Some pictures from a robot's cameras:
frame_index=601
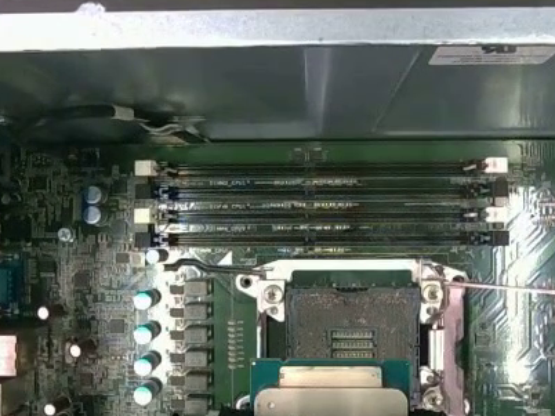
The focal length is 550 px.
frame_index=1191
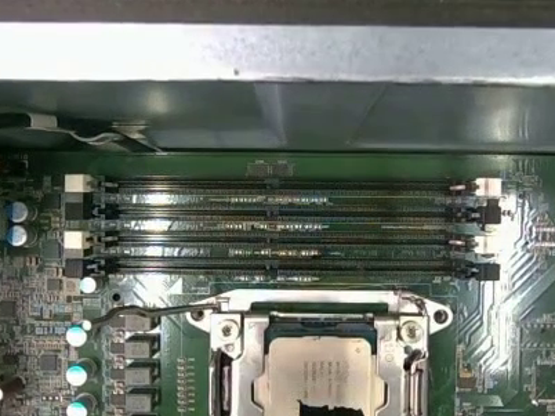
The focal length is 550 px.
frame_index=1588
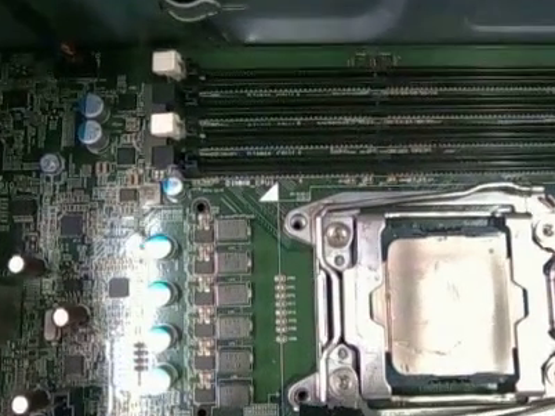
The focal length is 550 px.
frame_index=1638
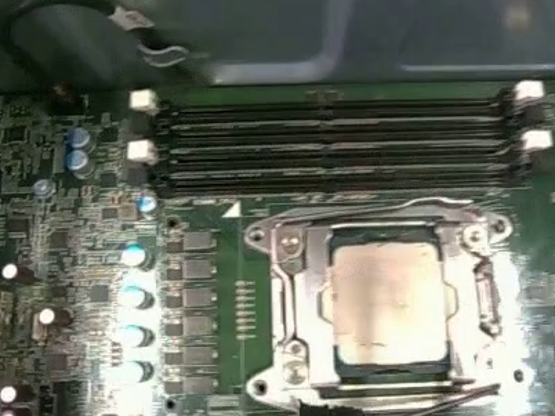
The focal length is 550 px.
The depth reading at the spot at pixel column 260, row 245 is 209mm.
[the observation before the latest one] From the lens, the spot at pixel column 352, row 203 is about 182mm away.
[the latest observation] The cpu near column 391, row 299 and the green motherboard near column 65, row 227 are 127mm apart.
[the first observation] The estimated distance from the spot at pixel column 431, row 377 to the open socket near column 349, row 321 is 43mm.
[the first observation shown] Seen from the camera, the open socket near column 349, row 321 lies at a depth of 240mm.
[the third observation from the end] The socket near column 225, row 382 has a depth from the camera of 210mm.
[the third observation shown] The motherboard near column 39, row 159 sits 189mm from the camera.
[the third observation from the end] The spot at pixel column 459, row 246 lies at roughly 207mm from the camera.
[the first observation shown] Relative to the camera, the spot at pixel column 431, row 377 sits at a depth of 235mm.
